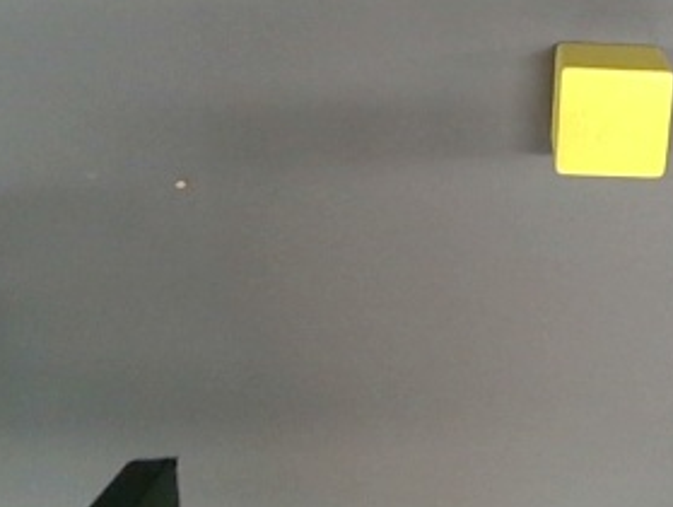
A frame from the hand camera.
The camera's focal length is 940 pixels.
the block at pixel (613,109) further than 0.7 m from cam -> No
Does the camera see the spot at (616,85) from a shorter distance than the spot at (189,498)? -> Yes
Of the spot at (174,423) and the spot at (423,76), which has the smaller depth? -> Of the spot at (174,423) and the spot at (423,76), nearest the camera position is the spot at (423,76).
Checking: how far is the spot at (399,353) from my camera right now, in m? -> From the viewpoint of this photo, the spot at (399,353) is 0.519 m away.
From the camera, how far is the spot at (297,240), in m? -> From the lens, the spot at (297,240) is about 0.499 m away.
